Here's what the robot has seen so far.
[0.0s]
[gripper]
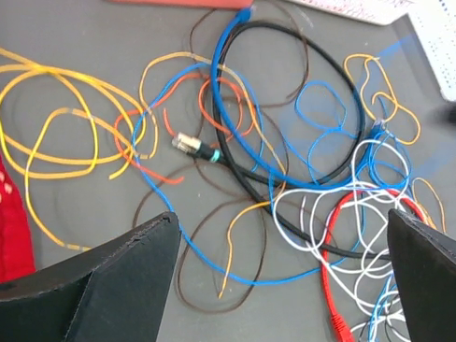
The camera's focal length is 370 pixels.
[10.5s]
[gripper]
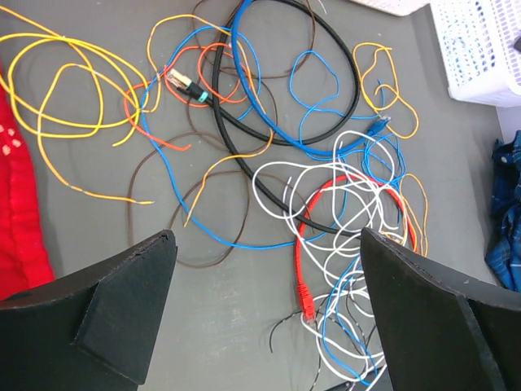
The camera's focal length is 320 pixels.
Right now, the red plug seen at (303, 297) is 21.5 cm from the gripper tips.
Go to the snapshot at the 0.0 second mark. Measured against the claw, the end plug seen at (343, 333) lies right.
